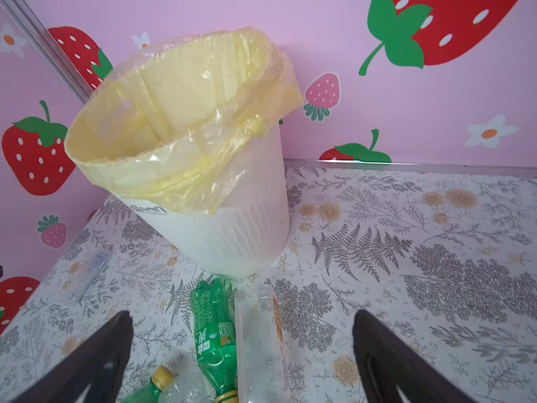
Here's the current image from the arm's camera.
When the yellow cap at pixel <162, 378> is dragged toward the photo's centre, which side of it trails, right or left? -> left
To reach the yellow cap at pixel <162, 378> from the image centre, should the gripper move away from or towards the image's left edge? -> towards
